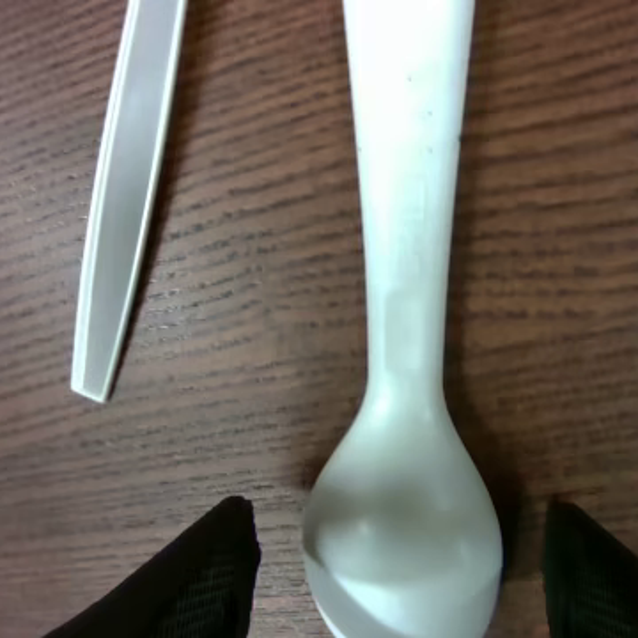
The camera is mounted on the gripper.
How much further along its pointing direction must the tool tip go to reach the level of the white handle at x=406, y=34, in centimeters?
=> 1.8 centimeters ahead.
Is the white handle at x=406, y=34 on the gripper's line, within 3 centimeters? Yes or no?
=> No.
